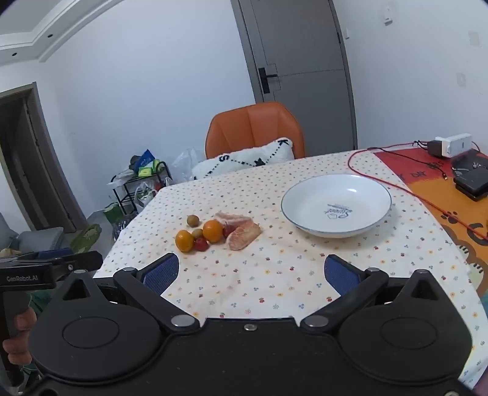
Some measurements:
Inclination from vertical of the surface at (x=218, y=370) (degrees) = 67
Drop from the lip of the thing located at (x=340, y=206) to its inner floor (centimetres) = 3.2
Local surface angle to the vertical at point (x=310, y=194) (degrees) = 50
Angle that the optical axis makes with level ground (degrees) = 26
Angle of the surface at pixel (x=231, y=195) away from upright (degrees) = 90
